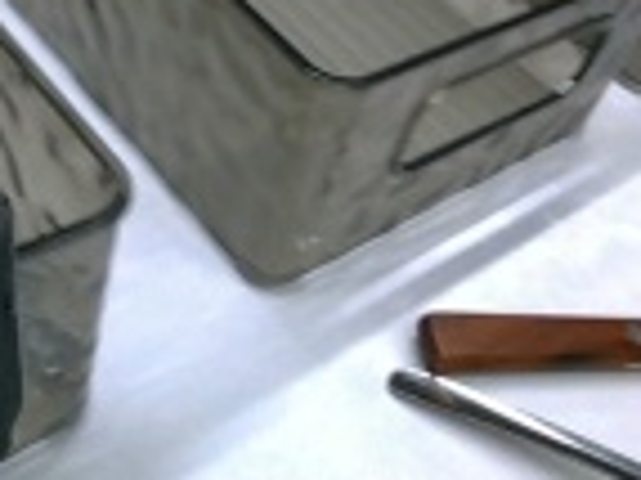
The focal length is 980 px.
Q1. How far from the camera would you say the point at (611, 199) is? Tell me briefly.
A1. Maybe 32.6 centimeters.

Q2. Depth of the point at (508, 195) from the viewer? Tell me briefly.
A2. Approximately 31.5 centimeters.

Q3. Estimate depth: the point at (127, 316). Tell me briefly.
A3. Looks like 25.2 centimeters.

